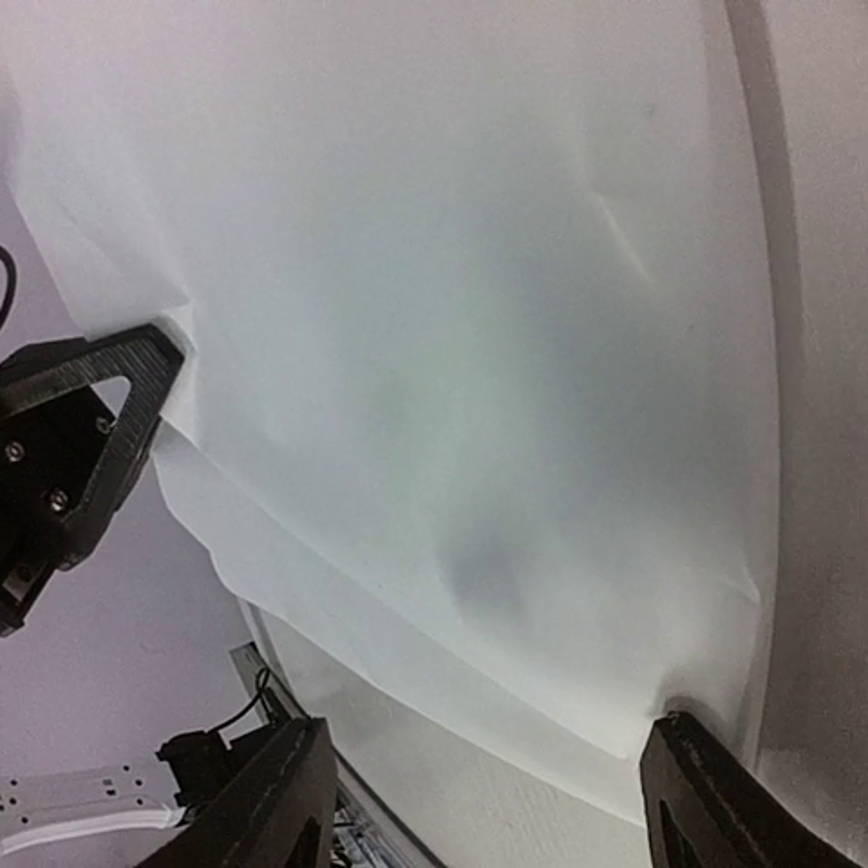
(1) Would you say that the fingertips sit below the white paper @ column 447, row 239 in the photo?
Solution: yes
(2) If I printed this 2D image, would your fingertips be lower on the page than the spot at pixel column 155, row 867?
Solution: no
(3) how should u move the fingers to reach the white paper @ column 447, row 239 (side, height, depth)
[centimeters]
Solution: left 0.8cm, up 7.4cm, forward 3.3cm
